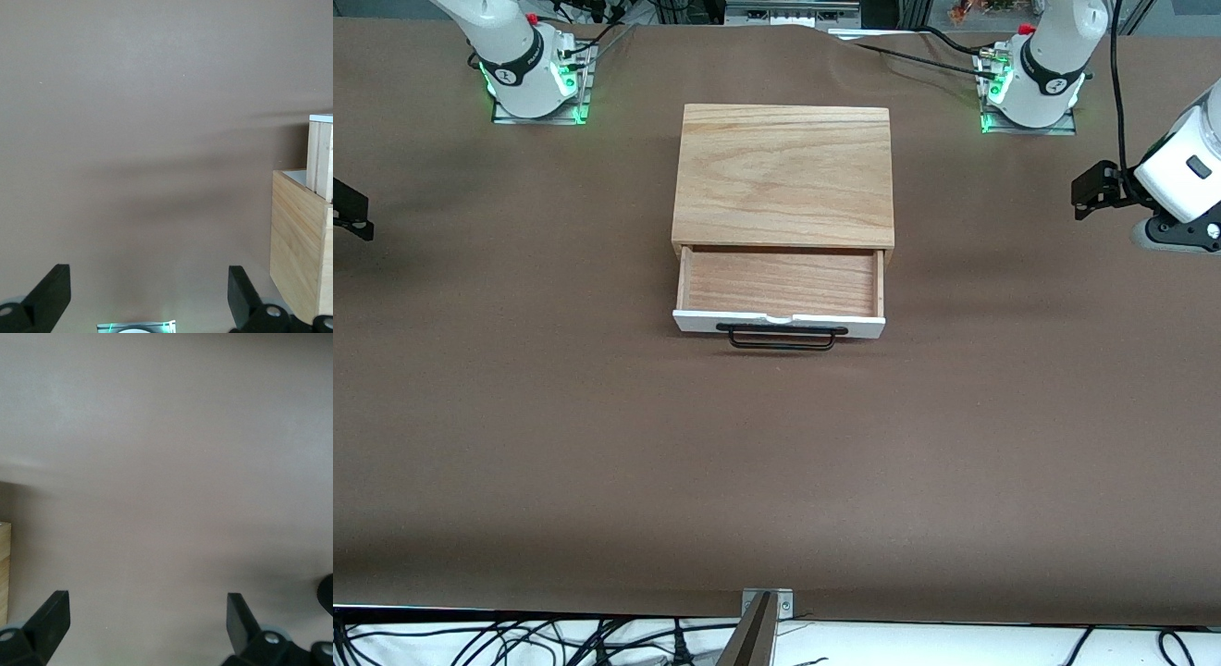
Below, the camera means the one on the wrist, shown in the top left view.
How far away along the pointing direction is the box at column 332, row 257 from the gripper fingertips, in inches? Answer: approximately 8.2 inches
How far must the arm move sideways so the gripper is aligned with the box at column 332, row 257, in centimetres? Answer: 24.4 centimetres right
